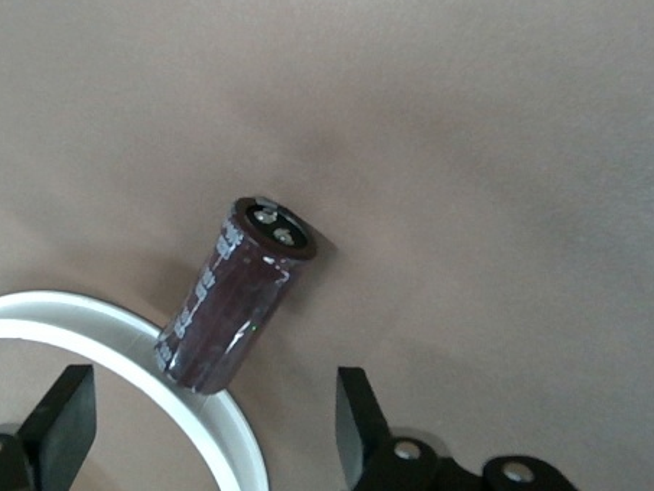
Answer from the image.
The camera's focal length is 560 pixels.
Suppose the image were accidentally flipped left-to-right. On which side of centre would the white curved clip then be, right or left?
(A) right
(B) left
A
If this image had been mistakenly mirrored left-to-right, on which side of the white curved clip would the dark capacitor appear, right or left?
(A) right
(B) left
B
